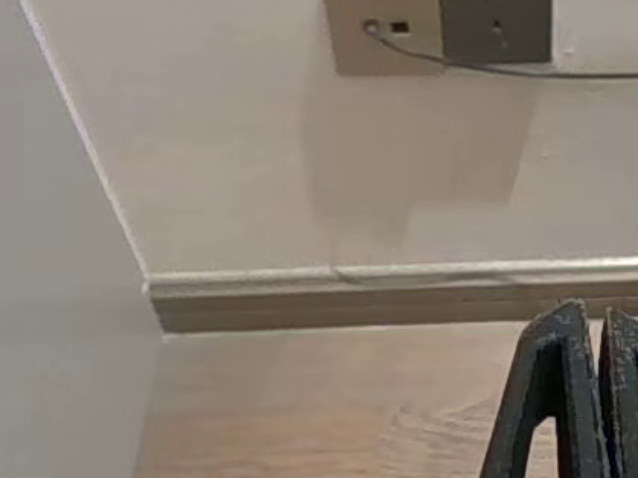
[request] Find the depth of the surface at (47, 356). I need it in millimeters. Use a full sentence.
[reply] The surface at (47, 356) is at a depth of 813 mm.
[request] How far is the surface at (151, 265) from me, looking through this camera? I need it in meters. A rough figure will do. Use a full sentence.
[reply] Measured from the camera, the surface at (151, 265) is 1.04 m away.
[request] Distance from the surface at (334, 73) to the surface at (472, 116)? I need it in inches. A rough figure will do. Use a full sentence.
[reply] The vector from the surface at (472, 116) to the surface at (334, 73) has a length of 5 in.
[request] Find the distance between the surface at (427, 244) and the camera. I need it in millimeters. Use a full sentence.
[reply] The range from the camera to the surface at (427, 244) is 981 mm.
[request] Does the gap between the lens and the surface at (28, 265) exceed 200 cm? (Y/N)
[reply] N
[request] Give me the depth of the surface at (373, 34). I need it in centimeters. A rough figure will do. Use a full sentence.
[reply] Looking through the camera, the surface at (373, 34) is about 81 cm away.
